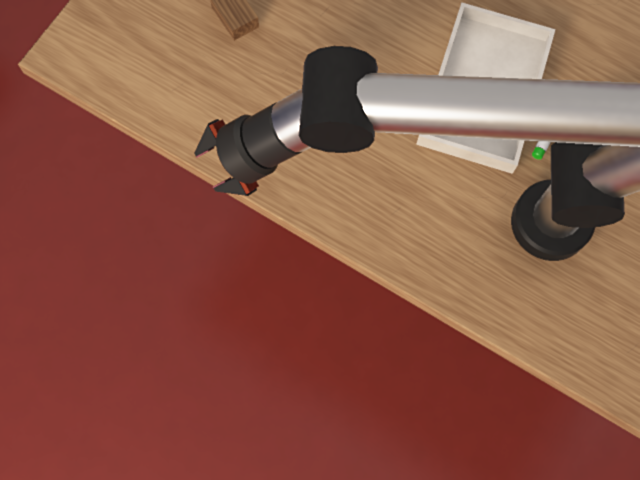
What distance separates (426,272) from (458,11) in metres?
0.398

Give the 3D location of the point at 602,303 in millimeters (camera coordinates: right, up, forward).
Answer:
(368, -83, 1087)

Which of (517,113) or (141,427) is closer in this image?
(517,113)

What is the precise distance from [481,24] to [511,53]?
2.43 inches

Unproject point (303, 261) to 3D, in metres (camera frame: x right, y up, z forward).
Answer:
(-0.040, -0.052, 2.009)

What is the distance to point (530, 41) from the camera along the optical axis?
3.925ft

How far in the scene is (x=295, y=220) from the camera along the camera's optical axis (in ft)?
3.663

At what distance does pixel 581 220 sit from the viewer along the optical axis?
96.7 cm

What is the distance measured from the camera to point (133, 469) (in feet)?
6.112

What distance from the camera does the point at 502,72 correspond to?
1181mm

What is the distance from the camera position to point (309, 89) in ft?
2.851

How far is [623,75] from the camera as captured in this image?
1185 mm

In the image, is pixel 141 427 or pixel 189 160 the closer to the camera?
pixel 189 160

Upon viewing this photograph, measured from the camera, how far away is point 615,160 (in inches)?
35.11

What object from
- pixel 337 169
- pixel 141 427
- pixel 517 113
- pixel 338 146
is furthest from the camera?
pixel 141 427

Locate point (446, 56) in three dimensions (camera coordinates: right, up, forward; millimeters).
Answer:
(176, 255, 1159)

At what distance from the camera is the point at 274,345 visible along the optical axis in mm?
1948

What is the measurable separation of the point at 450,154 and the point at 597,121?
35.6cm

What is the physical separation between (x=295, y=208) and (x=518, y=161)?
305 millimetres

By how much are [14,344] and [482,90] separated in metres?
1.470

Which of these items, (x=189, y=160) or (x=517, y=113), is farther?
(x=189, y=160)

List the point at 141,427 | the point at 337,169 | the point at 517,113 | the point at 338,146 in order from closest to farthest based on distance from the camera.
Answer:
the point at 517,113 → the point at 338,146 → the point at 337,169 → the point at 141,427

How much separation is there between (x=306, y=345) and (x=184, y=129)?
903 millimetres
